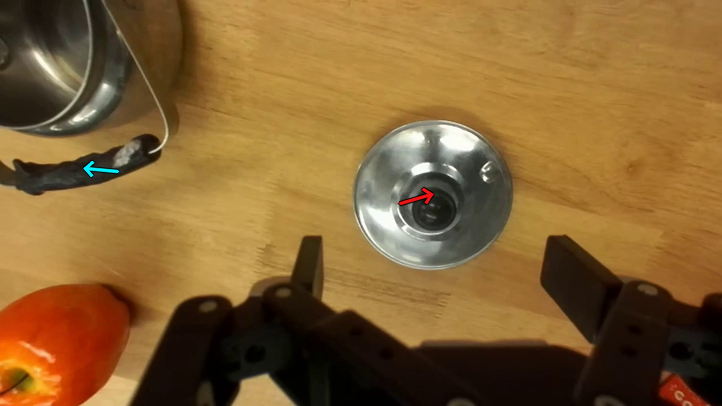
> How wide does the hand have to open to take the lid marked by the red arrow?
About 9.5 cm.
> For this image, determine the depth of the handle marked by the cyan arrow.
About 21.1 cm.
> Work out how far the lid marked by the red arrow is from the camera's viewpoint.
About 24.6 cm.
